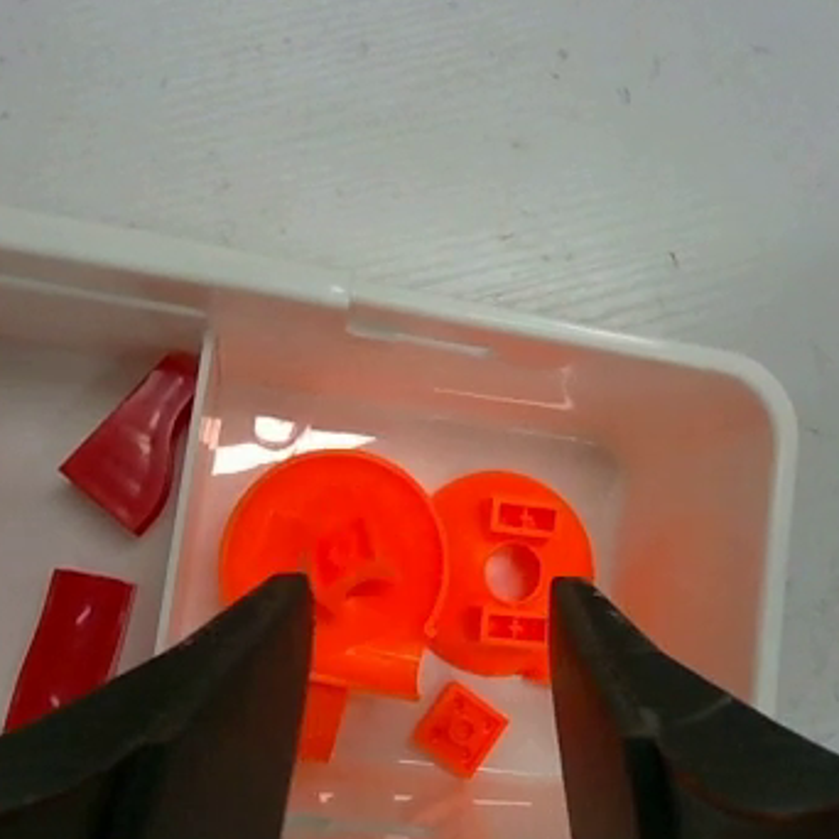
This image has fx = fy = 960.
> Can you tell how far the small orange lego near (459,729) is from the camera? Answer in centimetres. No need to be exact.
Approximately 22 cm
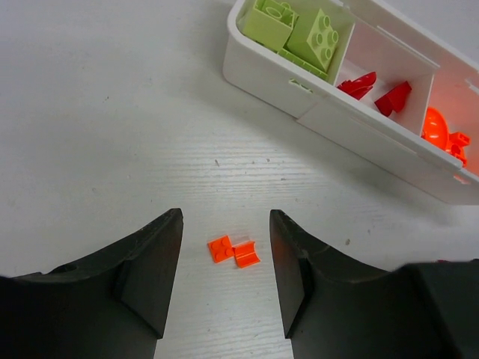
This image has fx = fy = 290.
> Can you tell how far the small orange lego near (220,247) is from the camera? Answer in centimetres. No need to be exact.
Approximately 22 cm
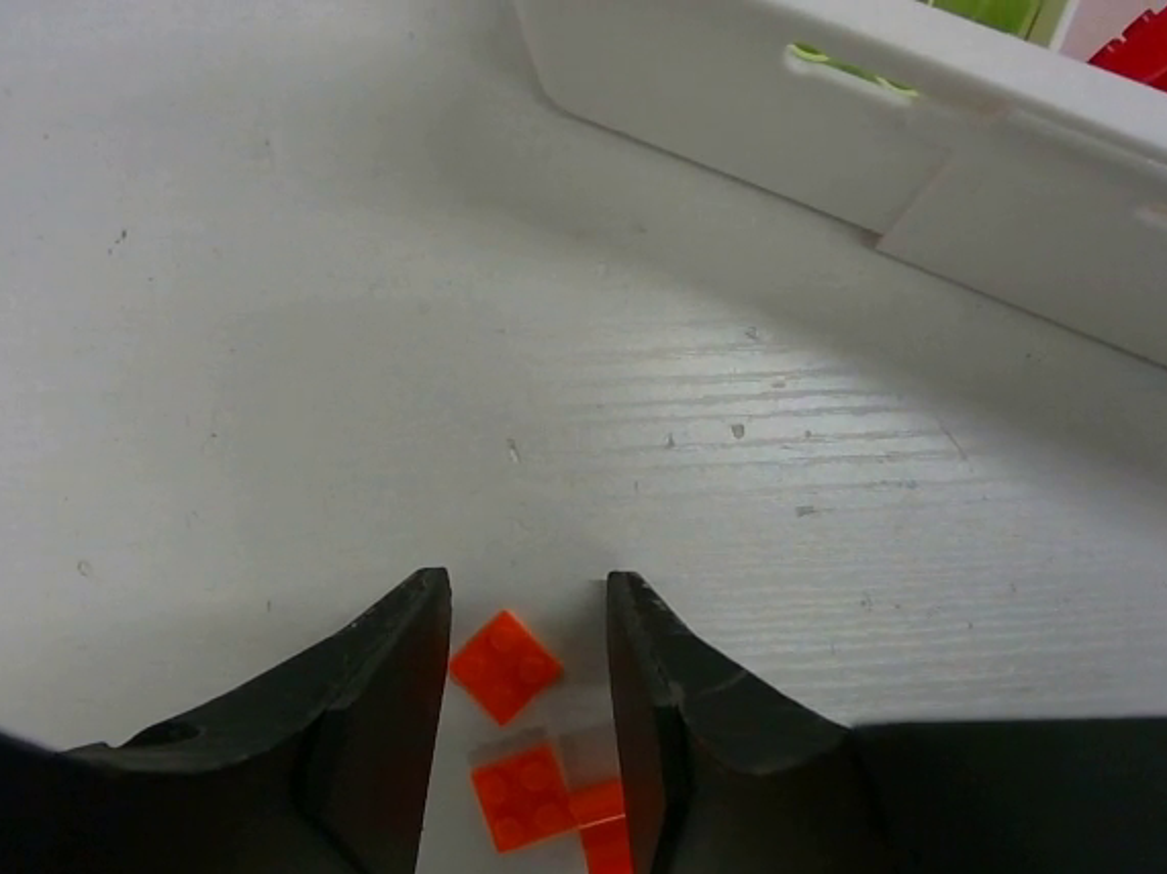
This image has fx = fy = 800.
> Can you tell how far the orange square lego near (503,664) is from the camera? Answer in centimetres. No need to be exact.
Approximately 15 cm
